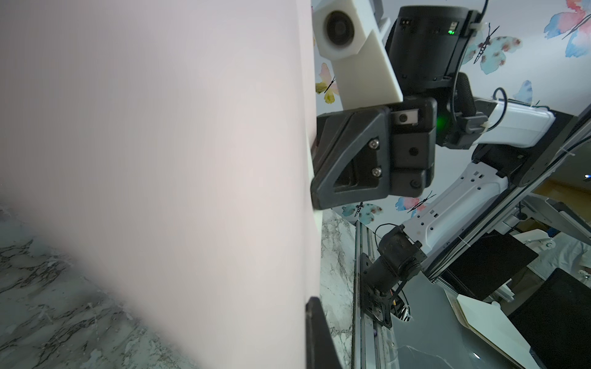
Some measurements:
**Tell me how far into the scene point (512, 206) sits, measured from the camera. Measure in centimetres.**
38.2

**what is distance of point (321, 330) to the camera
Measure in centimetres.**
7.1

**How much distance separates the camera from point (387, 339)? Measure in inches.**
16.1

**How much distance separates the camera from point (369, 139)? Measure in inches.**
4.9

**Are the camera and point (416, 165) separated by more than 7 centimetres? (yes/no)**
Yes

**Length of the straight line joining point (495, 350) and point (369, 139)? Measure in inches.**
34.1

